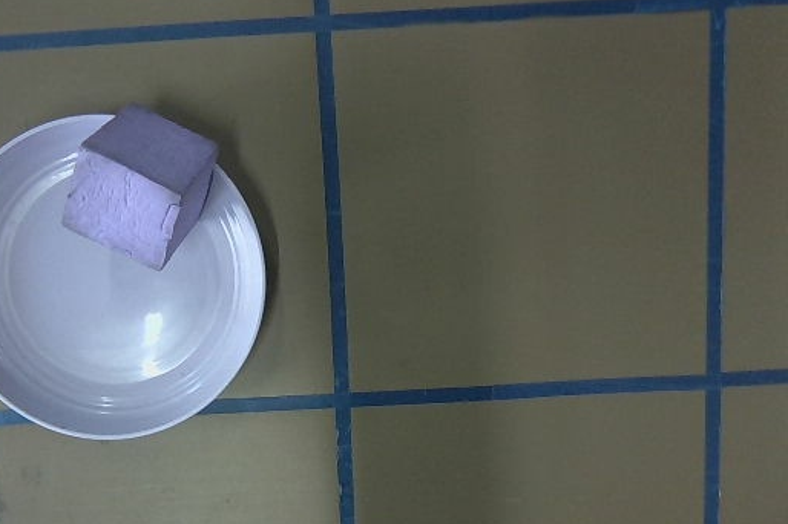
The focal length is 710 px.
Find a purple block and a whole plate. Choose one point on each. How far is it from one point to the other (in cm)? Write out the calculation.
Purple block: pixel (141, 176), depth ~ 36.4 cm
Whole plate: pixel (101, 345), depth ~ 45.8 cm
Offset across the image ~ 10.2 cm
Depth offset = 45.8 - 36.4 = 9.4 cm
Total distance = sqrt(offset across the image**2 + depth offset**2) = sqrt(10.2**2 + 9.4**2) = 13.9 cm
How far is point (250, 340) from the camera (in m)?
0.43
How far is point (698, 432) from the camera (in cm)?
46.0
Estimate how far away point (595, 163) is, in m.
0.44
